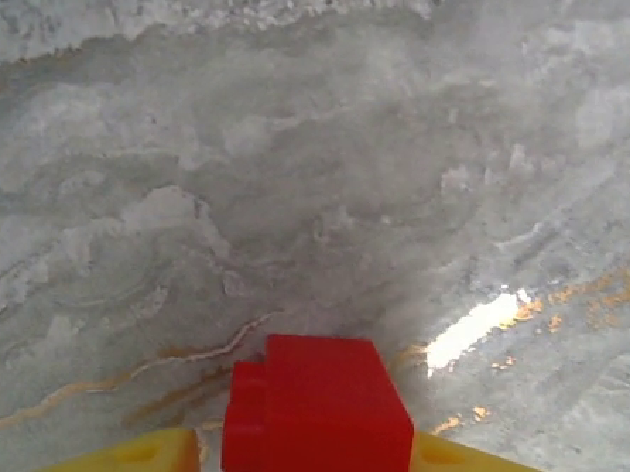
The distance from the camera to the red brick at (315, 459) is 7 centimetres.
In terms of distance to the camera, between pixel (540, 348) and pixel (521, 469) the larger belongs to pixel (540, 348).
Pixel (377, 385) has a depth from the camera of 8 centimetres.
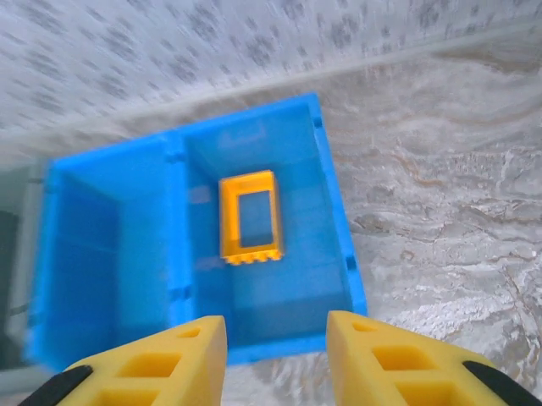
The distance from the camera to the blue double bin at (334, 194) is 29 centimetres.
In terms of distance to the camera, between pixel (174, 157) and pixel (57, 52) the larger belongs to pixel (57, 52).
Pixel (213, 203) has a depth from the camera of 38 centimetres.
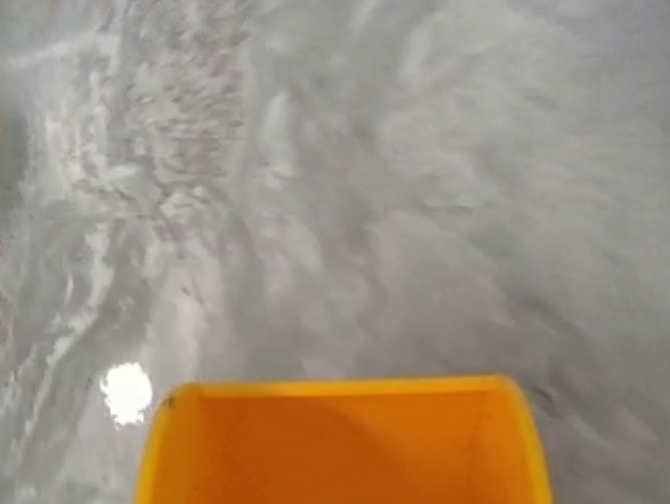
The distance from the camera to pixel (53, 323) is 13 centimetres.
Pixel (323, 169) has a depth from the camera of 13 centimetres.
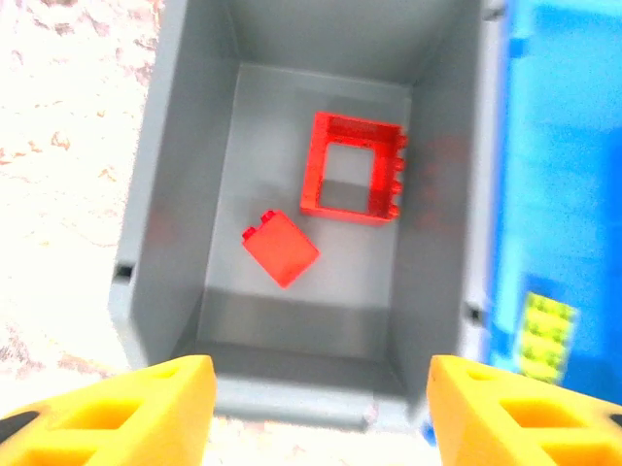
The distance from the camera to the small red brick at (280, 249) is 24 centimetres.
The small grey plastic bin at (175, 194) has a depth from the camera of 18 centimetres.
